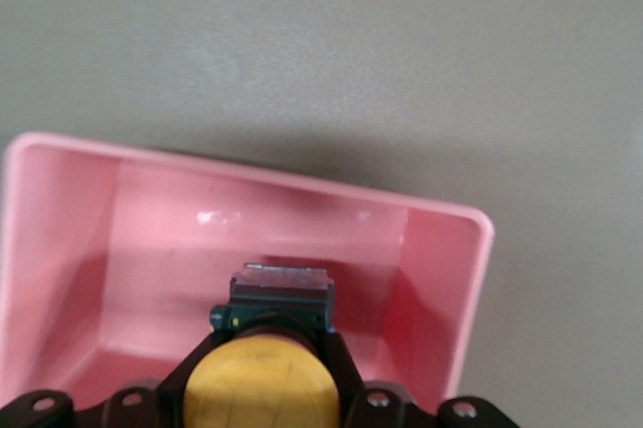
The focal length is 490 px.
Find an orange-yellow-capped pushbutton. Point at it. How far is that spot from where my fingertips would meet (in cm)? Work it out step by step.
Where the fingertips would meet: at (277, 361), depth ≈ 16.4 cm
Orange-yellow-capped pushbutton: at (262, 405), depth ≈ 11.6 cm
Forward = object depth - fingertip depth = 11.6 - 16.4 = -4.8 cm
Right of the fingertips ≈ 0.0 cm
Down from the fingertips ≈ -0.7 cm
Distance = √(forward² + right² + down²) = √((-4.8)² + 0.0² + (-0.7)²) = 4.9 cm
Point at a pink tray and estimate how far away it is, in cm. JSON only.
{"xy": [123, 243], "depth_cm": 21.3}
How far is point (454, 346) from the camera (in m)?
0.160
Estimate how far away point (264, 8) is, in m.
0.203
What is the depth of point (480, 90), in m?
0.211
